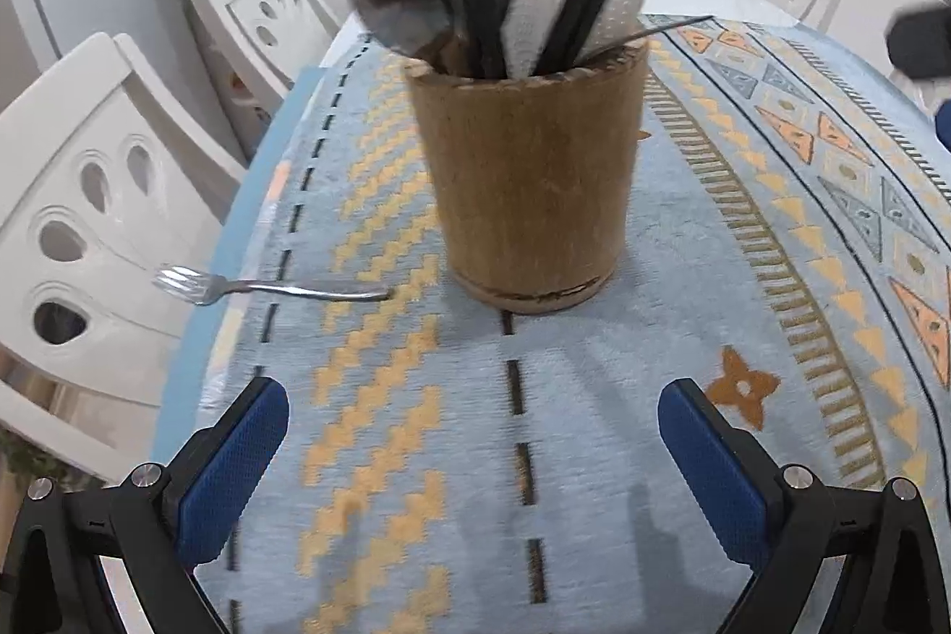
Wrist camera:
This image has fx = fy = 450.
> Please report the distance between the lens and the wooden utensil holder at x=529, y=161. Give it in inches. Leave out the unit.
5.8
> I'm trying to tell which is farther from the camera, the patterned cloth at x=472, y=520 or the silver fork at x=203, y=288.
silver fork
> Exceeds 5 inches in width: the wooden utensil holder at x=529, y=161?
No
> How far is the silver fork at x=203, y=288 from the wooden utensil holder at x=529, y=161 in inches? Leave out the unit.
8.6
